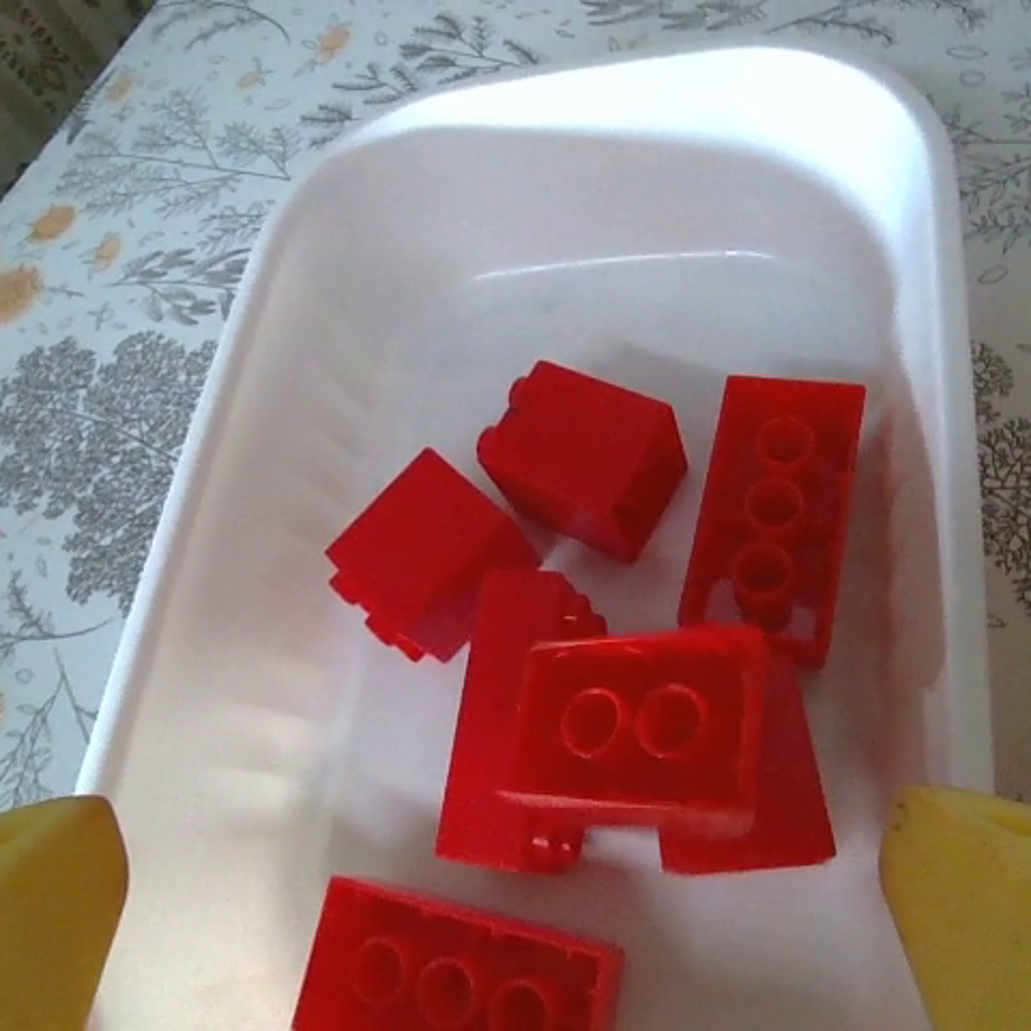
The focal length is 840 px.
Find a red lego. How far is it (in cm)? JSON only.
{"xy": [585, 452], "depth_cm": 19.9}
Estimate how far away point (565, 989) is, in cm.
16.4
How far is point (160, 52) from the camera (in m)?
0.402
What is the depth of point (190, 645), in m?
0.191
